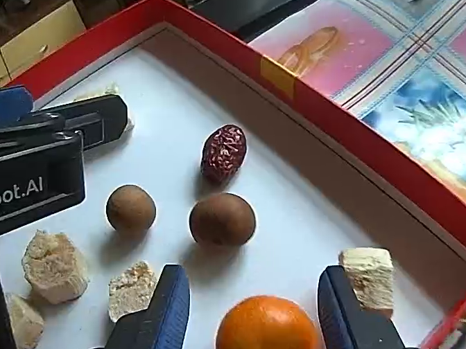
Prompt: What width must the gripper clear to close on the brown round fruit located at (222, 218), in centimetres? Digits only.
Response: 2.6

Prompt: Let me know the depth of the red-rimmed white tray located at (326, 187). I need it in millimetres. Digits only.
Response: 188

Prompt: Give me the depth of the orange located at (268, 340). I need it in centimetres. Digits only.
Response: 12.4

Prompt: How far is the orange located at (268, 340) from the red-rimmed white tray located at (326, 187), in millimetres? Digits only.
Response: 83

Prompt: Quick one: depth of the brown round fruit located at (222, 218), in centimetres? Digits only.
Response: 16.3

